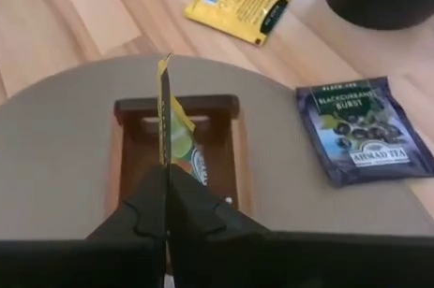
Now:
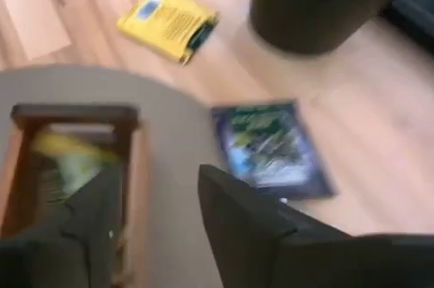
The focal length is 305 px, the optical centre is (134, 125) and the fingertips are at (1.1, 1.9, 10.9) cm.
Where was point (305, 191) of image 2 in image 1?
[407, 170]
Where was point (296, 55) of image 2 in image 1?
[381, 30]
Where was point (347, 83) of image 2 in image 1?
out of view
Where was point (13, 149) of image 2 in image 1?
[116, 142]
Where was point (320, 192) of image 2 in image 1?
[422, 171]
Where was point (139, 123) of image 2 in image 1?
[238, 111]
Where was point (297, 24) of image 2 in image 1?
out of view
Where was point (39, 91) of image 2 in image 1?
[117, 83]
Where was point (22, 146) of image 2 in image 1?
[123, 139]
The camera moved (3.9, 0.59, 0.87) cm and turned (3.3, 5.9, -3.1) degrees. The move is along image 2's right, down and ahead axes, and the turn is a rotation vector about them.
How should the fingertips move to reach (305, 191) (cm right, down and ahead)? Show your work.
Match in image 1: (407, 170)
Lens distortion: small
With the camera's turn undone = (407, 170) rotated by (-3.3, -5.9, 3.1) degrees = (355, 197)
Shift in x = 355 − 305 = 50 px
Pixels from centre = 355 − 134 = 221 px
Depth = (focal length × move right − pixels from centre × move ahead) ÷ shift = (305 × 3.9 − 221 × 0.87) ÷ 50 = (1189.5 − 192.27) ÷ 50 = 997.23 ÷ 50 = 19.9 cm
Right of the camera = (x − centre x) × depth ÷ focal length = (305 − 134) × 19.9 ÷ 305 = 11.2 cm
Down from the camera = (y − centre y) × depth ÷ focal length = (191 − 125) × 19.9 ÷ 305 = 4.3 cm
Offset = (right, down, depth) − fingertips = (11.2, 4.3, 19.9) − (1.1, 1.9, 10.9) = (10.1, 2.4, 9.0) cm
Between the fingers? no
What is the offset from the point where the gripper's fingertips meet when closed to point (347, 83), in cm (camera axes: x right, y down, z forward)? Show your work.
Match in image 1: out of view, so can't triangulate
Depth ≈ 23.8 cm
Right of the camera ≈ 16.8 cm
Down from the camera ≈ -3.3 cm
Offset = (right, down, depth) − fingertips = (16.8, -3.3, 23.8) − (1.1, 1.9, 10.9) = (15.7, -5.2, 12.9) cm
Between the fingers? no
